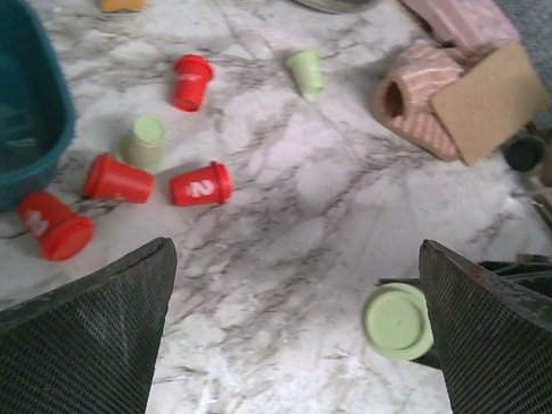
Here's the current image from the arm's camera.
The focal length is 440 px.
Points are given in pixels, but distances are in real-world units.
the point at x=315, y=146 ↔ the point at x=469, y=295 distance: 35.4 centimeters
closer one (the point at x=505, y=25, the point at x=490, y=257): the point at x=490, y=257
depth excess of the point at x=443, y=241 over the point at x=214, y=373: 14.5 centimeters
